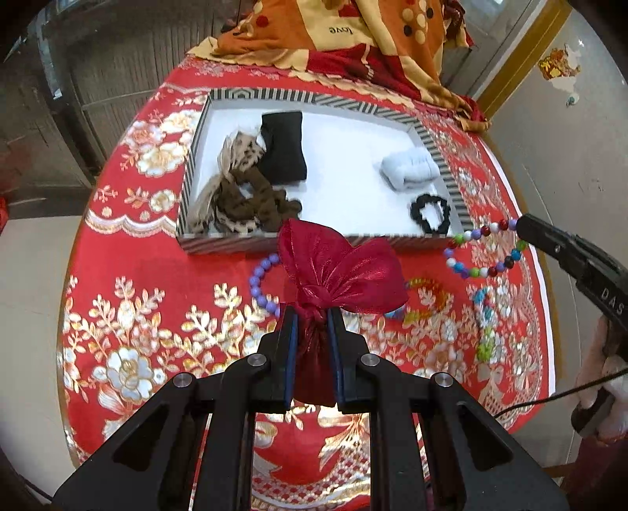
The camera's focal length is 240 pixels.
Between pixel (330,130) and pixel (127,175), the one that lies farther from the camera is pixel (330,130).
Between pixel (341,375) and pixel (247,282), the one that lies farther from the camera is pixel (247,282).
Between pixel (362,418) and pixel (300,304), the one that lies farther from the camera is pixel (362,418).
Looking through the camera, pixel (144,319) is about 17 cm away.
The distance of pixel (341,375) from pixel (300,304) is about 5 cm.
